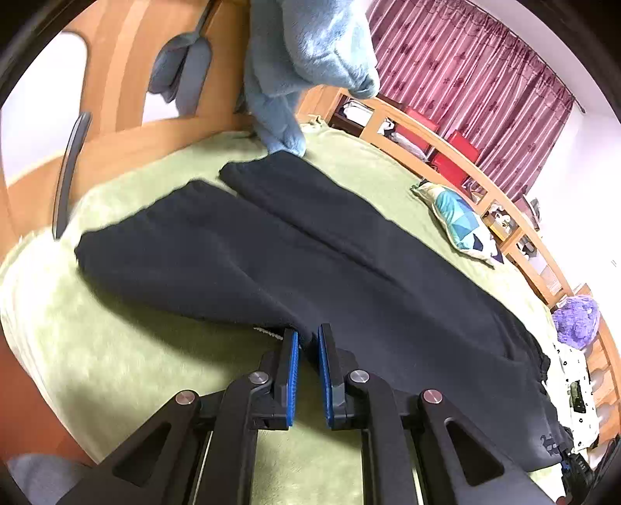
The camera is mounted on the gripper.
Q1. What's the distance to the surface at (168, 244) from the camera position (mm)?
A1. It's 177 millimeters away.

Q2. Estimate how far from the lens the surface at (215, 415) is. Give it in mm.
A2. 61 millimeters from the camera.

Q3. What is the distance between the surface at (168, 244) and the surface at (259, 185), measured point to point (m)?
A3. Approximately 0.201 meters.

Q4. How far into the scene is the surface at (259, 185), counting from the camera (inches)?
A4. 13.5 inches.

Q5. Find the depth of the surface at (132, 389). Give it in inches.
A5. It's 4.5 inches away.

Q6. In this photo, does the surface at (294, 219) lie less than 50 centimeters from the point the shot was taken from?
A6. Yes

